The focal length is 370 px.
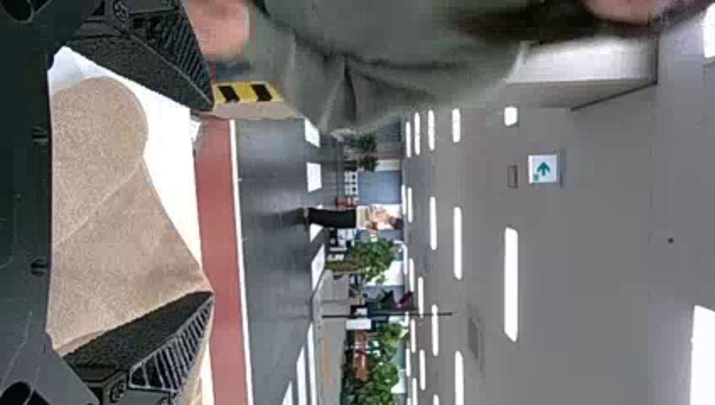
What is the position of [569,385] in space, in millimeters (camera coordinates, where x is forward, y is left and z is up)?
(2968, -1736, -1517)

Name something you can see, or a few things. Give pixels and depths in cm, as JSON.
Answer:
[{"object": "towel", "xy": [117, 245], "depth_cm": 38.7}]

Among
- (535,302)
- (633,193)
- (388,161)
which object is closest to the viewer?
(633,193)

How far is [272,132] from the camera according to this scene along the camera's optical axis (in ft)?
14.517

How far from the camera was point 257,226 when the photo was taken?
3.707 metres

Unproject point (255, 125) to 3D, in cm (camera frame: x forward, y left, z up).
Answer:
(378.5, 105.9, 78.0)

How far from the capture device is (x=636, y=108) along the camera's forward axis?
214.2cm

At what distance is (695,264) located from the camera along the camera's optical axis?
1.787 meters

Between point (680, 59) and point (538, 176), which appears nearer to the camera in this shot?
point (680, 59)

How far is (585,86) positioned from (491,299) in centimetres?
341.3

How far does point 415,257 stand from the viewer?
853.4 centimetres

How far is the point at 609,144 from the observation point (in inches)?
94.54

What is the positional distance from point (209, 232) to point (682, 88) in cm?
291.6

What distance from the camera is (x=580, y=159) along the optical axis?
273.8 cm

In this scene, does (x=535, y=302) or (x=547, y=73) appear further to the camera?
(x=535, y=302)

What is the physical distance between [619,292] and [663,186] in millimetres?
777

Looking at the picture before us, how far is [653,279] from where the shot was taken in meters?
2.058

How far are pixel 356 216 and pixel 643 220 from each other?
4.407 meters
